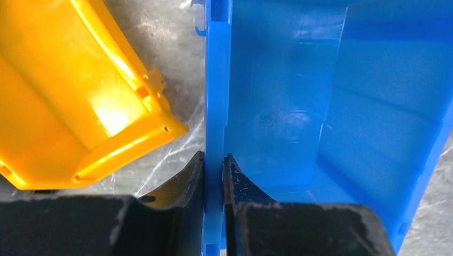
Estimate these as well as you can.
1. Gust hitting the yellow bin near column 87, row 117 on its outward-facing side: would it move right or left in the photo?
right
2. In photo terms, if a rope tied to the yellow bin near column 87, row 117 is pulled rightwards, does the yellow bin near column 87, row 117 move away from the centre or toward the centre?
toward the centre
